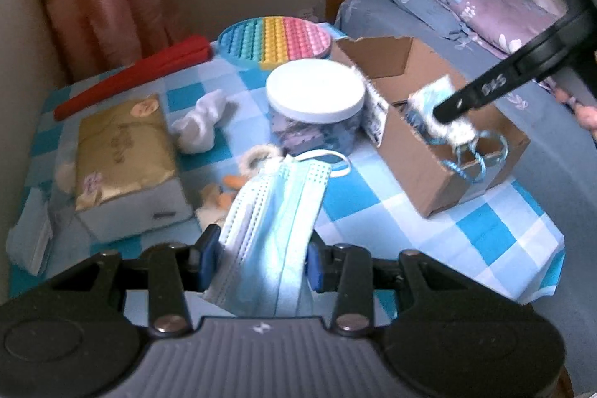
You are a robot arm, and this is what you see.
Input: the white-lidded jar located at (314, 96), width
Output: About 3.5 inches across.
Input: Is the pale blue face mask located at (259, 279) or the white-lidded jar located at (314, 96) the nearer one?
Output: Pretty sure it's the pale blue face mask.
